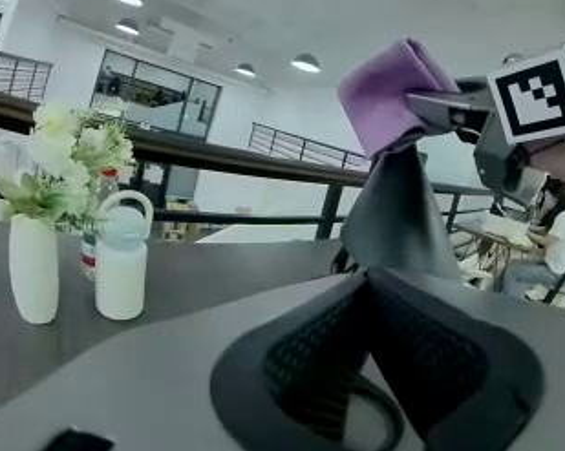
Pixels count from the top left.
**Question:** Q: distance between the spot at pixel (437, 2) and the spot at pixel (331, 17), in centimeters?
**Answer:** 190.1 centimeters

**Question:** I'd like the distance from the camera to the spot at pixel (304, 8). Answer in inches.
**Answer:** 143.9 inches

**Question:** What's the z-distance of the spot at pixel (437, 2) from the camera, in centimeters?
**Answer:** 244.8 centimeters

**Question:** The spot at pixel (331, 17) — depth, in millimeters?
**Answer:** 3705 millimeters

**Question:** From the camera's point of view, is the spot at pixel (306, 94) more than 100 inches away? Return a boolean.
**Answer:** true

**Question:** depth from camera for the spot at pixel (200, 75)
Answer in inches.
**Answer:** 236.5 inches

